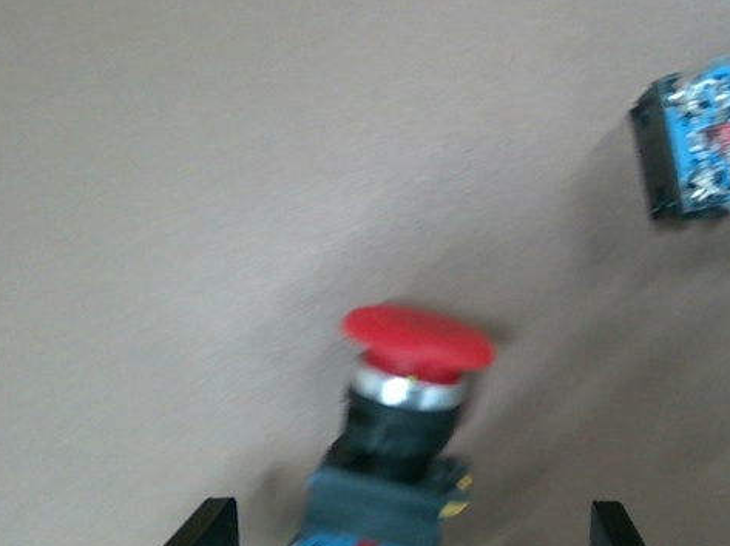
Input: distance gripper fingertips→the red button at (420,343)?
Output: 5.5 centimetres
